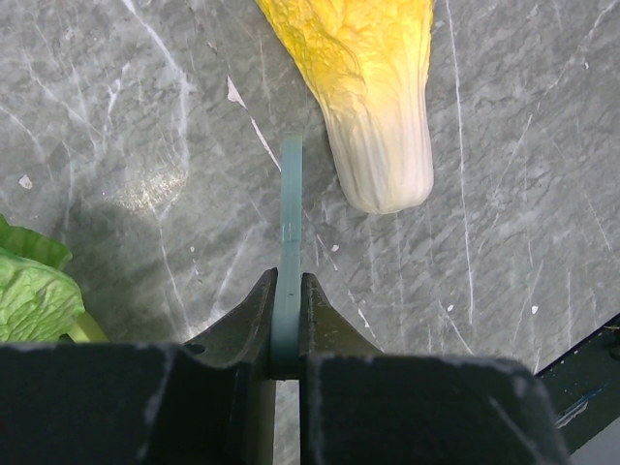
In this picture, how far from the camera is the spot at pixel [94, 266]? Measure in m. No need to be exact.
approx. 0.31 metres

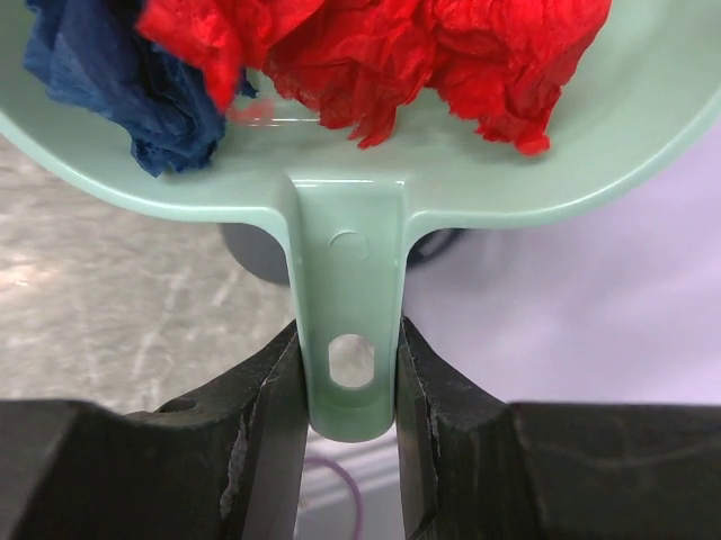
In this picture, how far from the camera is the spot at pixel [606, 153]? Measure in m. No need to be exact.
approx. 0.09 metres

